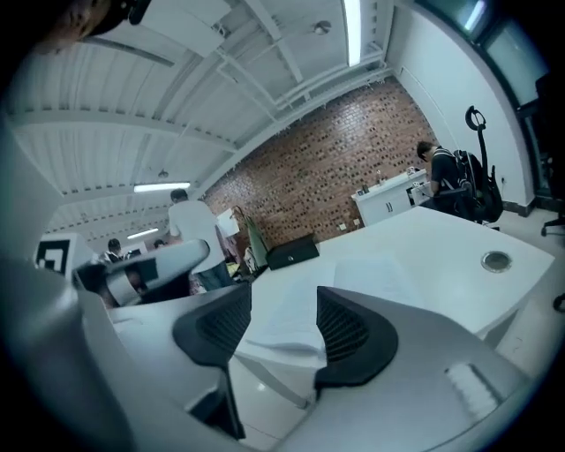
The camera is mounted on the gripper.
Looking through the camera, point <329, 195> is about 2.08 metres away.
The camera is separated from point <211, 164> by 2.87 metres.
Of point <222, 108> and point <296, 138>, the more remote from the camera is point <296, 138>.
The camera sees point <271, 153> at a depth of 2.32 metres.
The estimated distance from point <296, 138> to point <222, 108> is 1.29 metres.
Along the optical axis, point <251, 177> is offset behind point <297, 254> by 2.05 metres.
